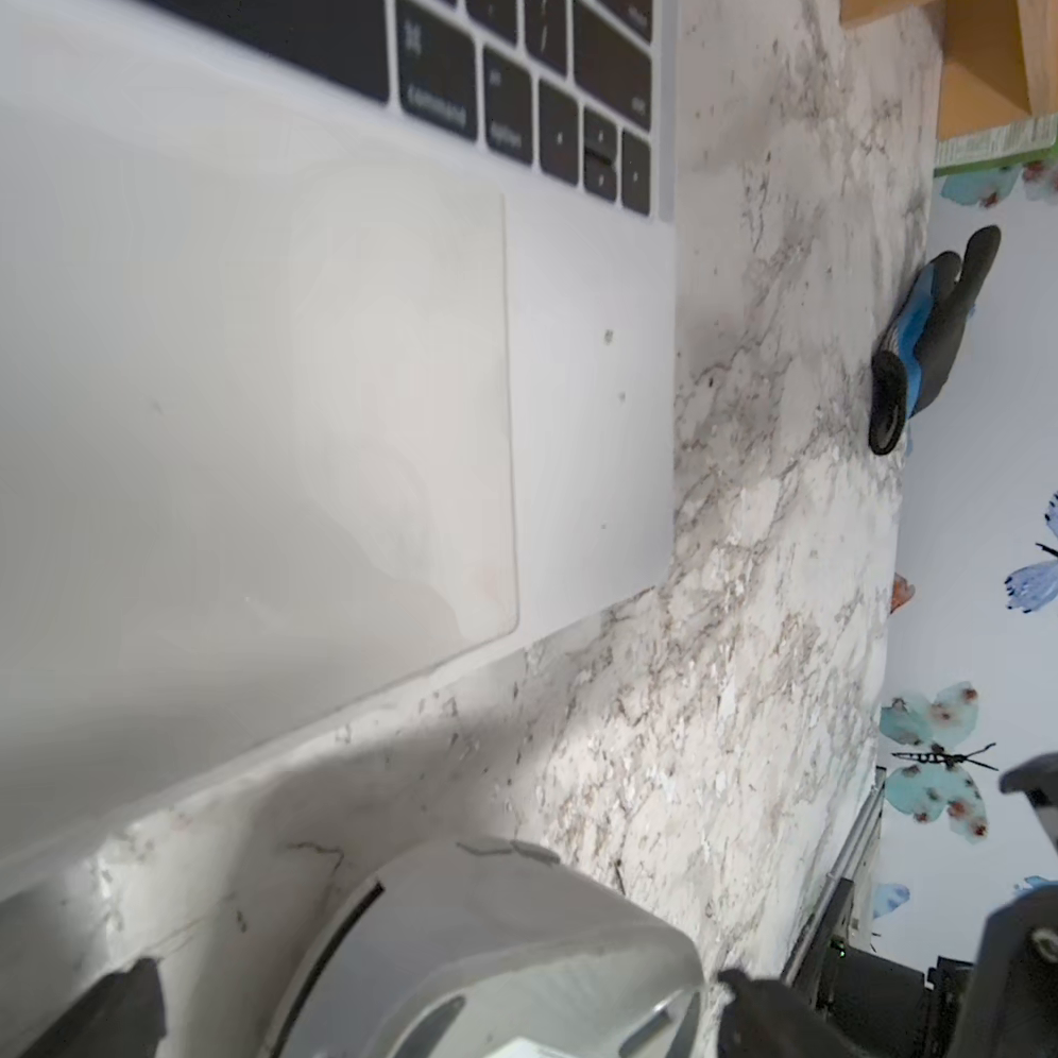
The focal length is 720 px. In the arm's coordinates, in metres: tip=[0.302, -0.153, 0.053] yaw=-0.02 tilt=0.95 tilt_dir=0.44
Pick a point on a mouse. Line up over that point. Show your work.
Mouse: pixel (470, 1037)
Spot straight below the gripper: (325, 949)
Gap right in the picture ≈ 0.010 m
Gap up in the picture ≈ -0.011 m
Picture right, in the arm's axes = (cos(yaw), sin(yaw)) = (cos(-0.02), sin(-0.02)) = (1.000, -0.020)
Picture up, in the arm's axes = (-sin(yaw), cos(yaw)) = (0.020, 1.000)
Move = gap right × picture right + gap up × picture up = 0.010 × (1.000, -0.020) + (-0.011) × (0.020, 1.000) = (0.010, -0.011) m
Target = tip + move = (0.302, -0.153) + (0.010, -0.011) = (0.312, -0.164) m
Distance to move = √(0.010² + (-0.011)²) = 0.015 m
Lined up already (within 0.02 m)? 0.015 < 0.02, so yes
